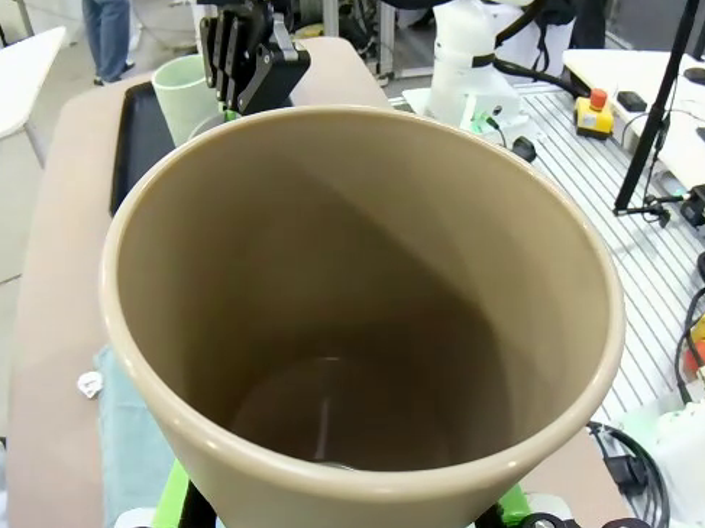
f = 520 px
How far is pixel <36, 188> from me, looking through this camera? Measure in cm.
It's 214.3 centimetres away.

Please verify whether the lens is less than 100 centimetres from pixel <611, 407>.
Yep

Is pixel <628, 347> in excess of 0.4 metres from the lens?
Yep

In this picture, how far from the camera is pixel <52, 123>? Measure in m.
Estimated at 2.571 metres.

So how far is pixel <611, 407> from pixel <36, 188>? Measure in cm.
Around 243.7 centimetres.

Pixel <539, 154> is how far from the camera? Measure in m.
Roughly 1.000 metres from the viewpoint.

